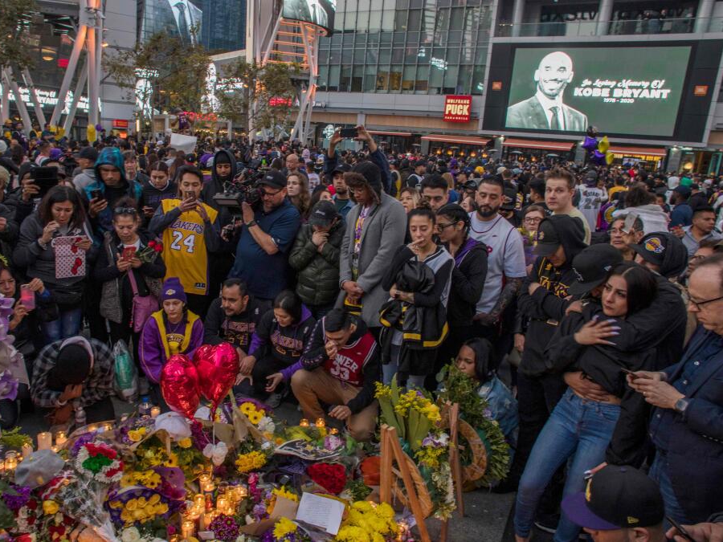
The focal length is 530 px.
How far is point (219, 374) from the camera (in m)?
2.643
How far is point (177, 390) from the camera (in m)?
2.588
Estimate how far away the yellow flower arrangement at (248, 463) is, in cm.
276.7
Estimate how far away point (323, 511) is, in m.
2.408
